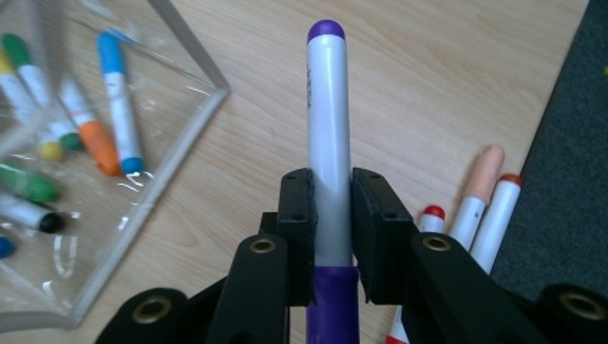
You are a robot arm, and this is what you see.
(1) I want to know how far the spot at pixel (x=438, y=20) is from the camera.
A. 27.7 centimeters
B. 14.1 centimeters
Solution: A
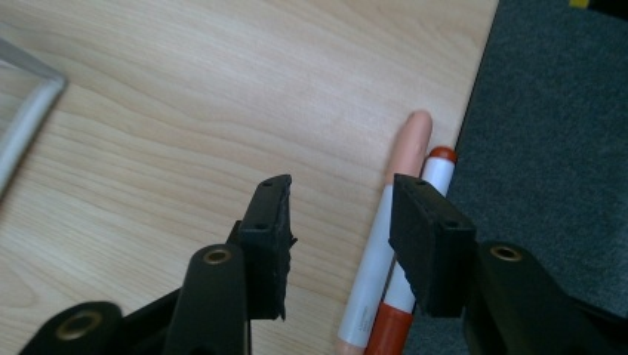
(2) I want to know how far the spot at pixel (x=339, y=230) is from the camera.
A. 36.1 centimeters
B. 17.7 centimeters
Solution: B
